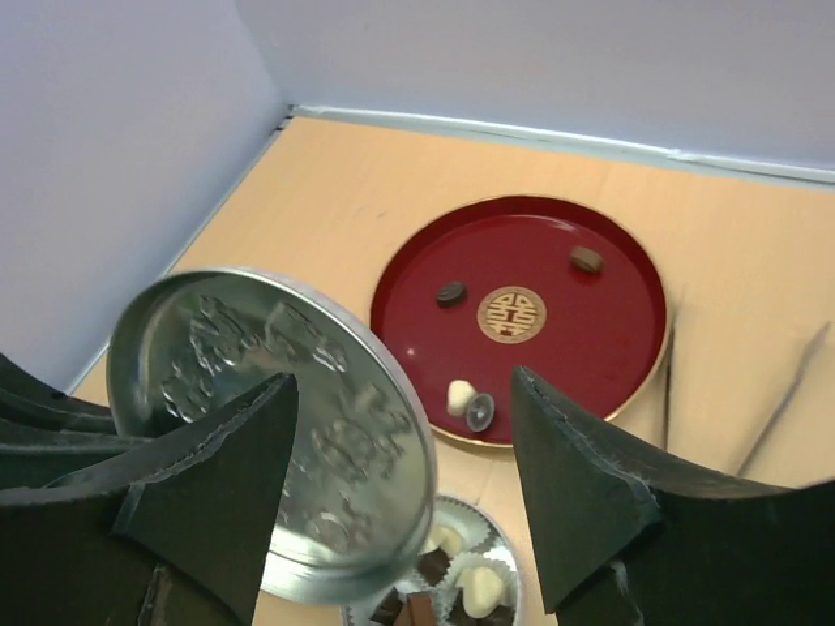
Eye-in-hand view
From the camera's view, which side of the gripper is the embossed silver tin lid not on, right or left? right
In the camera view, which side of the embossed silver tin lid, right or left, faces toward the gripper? right
